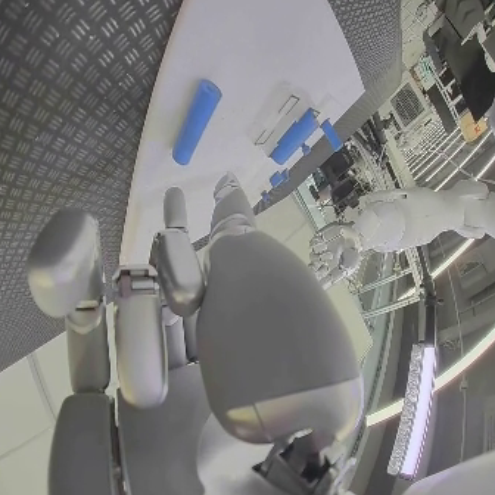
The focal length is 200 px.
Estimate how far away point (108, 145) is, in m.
0.108
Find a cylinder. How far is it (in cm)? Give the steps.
Location: (198, 121)
Edges: (175, 159), (213, 82)
Size in pixels = sqrt((213 - 175)^2 + (159 - 82)^2) = 86 px
Real size ≈ 5.1 cm
Distance from the camera = focal length * real size / size in pixels = 200 * 5.1 / 86 = 11.9 cm
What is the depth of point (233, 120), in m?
0.157
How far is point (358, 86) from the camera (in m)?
0.240
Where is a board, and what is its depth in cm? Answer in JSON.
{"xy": [271, 24], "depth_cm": 9.2}
